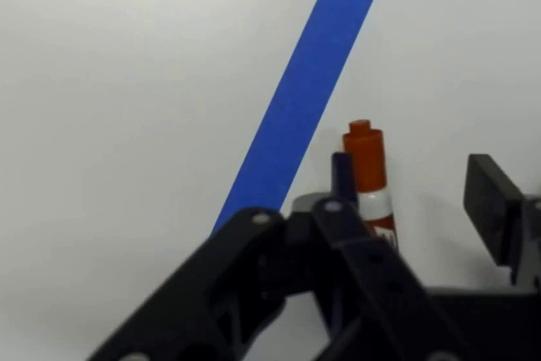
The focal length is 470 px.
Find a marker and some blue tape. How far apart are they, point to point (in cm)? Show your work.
Marker: at (364, 138), depth ≈ 20.5 cm
Blue tape: at (292, 116), depth ≈ 21.2 cm
Gap across the image ≈ 3.3 cm
Depth gap = 21.2 - 20.5 = 0.7 cm
Straight-line distance = √(gap across the image² + depth gap²) = √(3.3² + 0.7²) = 3.4 cm
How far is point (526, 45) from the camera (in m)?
0.24
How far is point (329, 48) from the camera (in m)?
0.21
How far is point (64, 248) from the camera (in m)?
0.20
